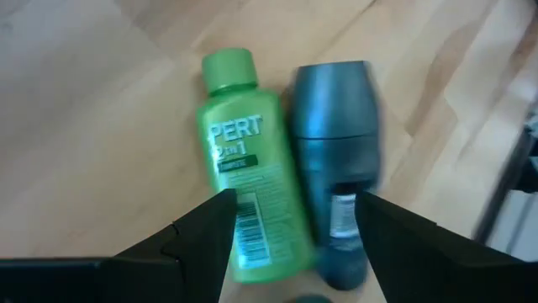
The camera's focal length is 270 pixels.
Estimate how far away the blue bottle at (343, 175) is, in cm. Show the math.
Real size ~ 3.8 cm
Edges: (302, 177), (379, 174)
Size in the image = sqrt((379 - 302)**2 + (177 - 174)**2) = 77 px
Distance from the camera = focal length * real size / size in the image = 270 * 3.8 / 77 = 13.3 cm
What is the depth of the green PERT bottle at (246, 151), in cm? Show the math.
Real size ~ 10.6 cm
Edges: (223, 48), (276, 280)
Size in the image = sqrt((276 - 223)**2 + (280 - 48)**2) = 238 px
Distance from the camera = focal length * real size / size in the image = 270 * 10.6 / 238 = 12.0 cm
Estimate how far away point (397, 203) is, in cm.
19.1
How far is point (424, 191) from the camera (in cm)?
20.4
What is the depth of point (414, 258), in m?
0.070
